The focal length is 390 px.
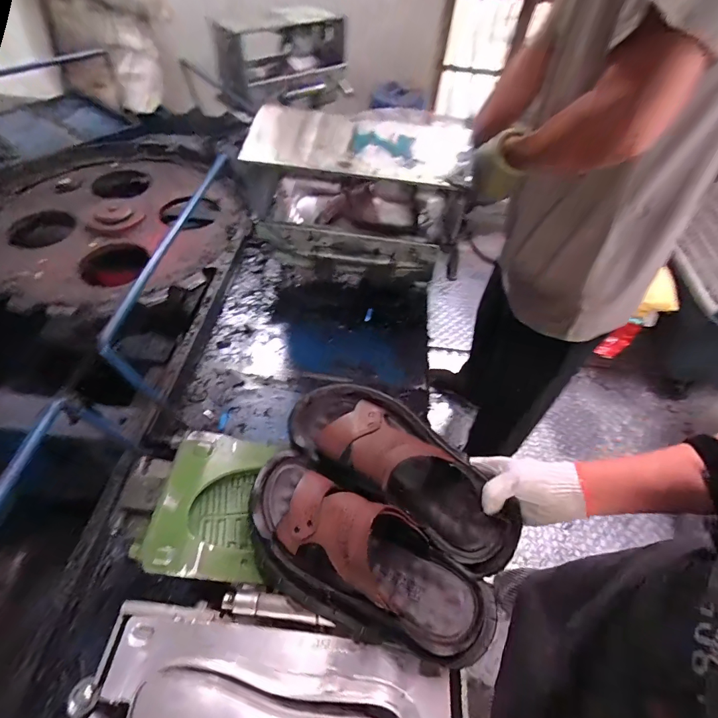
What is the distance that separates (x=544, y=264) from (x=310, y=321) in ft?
1.72

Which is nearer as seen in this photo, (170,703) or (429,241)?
(170,703)

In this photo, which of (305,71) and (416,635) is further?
(305,71)

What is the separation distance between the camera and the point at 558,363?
131.7 cm

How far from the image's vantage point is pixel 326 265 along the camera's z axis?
0.79m

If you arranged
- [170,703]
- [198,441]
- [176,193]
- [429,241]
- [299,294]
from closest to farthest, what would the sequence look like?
1. [170,703]
2. [198,441]
3. [429,241]
4. [299,294]
5. [176,193]

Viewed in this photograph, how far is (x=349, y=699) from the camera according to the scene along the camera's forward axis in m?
0.36

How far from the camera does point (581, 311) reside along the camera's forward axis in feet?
2.33

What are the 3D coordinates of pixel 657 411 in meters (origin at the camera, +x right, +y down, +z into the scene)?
(1.184, 0.210, 1.536)

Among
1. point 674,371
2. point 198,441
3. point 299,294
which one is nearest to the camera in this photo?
point 198,441

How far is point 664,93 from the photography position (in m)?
0.48

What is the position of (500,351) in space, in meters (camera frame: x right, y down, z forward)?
(0.491, -0.026, 1.353)

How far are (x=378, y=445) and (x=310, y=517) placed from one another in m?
0.11

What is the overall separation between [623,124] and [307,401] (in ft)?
1.80

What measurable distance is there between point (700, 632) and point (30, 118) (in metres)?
1.97

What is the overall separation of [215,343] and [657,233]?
0.82m

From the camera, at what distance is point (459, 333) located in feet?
5.64

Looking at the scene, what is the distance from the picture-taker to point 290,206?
0.81 meters

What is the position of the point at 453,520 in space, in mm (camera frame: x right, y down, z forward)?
(106, 184, 431)

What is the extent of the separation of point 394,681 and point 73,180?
1.50 meters

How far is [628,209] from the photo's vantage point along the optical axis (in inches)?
23.72

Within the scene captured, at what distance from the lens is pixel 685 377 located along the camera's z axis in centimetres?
151.8

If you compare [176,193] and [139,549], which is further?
[176,193]
